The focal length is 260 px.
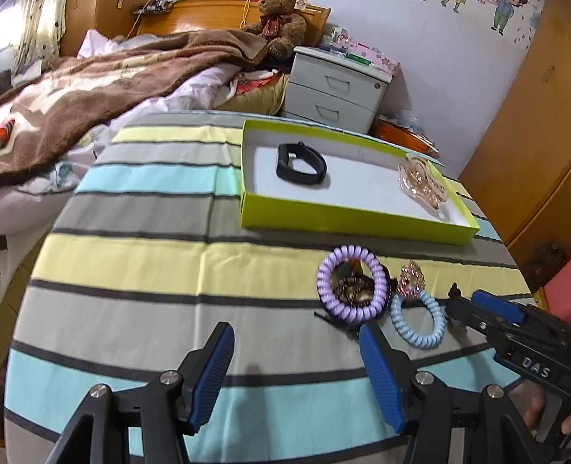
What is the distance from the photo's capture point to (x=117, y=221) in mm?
183

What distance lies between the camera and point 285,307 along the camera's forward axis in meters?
0.166

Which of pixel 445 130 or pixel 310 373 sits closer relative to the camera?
pixel 310 373

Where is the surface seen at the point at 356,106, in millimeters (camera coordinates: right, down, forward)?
(281, -519, 939)

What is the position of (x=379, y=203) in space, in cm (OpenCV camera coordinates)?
(10.4, -3.3, 27.6)

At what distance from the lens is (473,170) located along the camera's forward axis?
1095 millimetres

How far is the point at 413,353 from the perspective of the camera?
0.518 ft

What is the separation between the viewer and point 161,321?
0.139 m

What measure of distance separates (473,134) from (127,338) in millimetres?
1673

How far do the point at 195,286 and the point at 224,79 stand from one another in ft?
2.710

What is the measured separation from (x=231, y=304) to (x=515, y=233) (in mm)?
928

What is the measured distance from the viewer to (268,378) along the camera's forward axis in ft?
0.428

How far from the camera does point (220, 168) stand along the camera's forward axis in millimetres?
259

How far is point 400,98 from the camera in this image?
3.950 feet

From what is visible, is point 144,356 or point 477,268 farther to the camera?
point 477,268

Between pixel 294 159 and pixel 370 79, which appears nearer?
pixel 294 159

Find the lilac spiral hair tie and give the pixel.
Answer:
[350,289]

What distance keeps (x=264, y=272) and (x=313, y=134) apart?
0.205m
